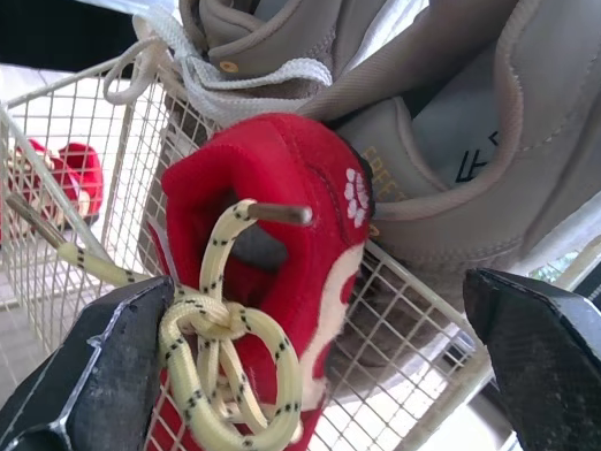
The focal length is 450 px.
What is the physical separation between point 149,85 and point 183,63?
2.20 inches

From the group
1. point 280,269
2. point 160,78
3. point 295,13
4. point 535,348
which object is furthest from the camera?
point 160,78

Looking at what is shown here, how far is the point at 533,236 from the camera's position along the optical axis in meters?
0.141

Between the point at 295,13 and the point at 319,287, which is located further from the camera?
the point at 295,13

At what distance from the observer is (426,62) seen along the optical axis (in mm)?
149

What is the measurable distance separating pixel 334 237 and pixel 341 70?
87 millimetres

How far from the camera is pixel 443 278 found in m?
0.153

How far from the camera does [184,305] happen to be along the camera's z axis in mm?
93

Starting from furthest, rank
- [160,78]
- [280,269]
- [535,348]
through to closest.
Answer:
[160,78] → [280,269] → [535,348]

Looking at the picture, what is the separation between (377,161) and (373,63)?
0.110ft

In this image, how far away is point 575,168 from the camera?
0.129 meters

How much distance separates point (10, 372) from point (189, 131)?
178 millimetres

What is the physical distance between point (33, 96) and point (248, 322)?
202 millimetres

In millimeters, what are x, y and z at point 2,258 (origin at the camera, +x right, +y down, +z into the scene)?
(-211, 23, 310)

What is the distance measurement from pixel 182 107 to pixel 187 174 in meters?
0.129

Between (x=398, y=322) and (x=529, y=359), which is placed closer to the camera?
(x=529, y=359)

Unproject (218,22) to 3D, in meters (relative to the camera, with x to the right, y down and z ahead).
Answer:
(-0.036, -0.089, 0.198)

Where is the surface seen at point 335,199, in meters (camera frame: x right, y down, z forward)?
(0.010, -0.007, 0.126)

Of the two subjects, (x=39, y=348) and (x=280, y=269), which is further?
(x=39, y=348)

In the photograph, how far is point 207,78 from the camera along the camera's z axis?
0.645ft

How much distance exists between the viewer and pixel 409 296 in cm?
16.2

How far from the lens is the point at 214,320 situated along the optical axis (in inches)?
3.80

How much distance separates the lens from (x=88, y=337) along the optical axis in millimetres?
67
